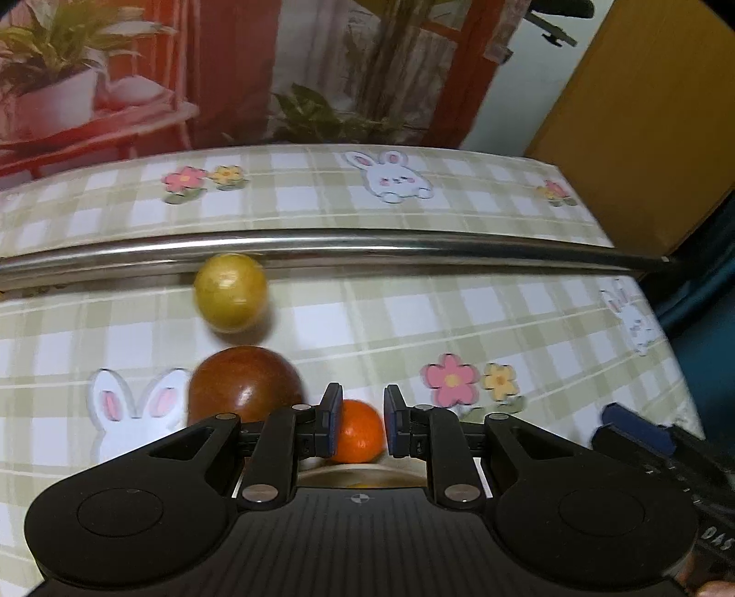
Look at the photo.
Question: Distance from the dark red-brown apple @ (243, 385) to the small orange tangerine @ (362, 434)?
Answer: 0.058 m

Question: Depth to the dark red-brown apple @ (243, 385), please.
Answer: 0.136 m

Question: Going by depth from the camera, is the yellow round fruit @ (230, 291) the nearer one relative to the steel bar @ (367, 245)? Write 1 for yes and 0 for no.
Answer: 1

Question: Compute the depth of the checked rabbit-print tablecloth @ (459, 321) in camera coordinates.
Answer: 0.253 m

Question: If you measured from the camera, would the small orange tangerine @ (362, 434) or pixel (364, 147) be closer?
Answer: the small orange tangerine @ (362, 434)

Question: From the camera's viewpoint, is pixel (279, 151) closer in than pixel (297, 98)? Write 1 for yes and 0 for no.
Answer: 1

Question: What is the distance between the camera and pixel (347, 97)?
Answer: 0.479 m

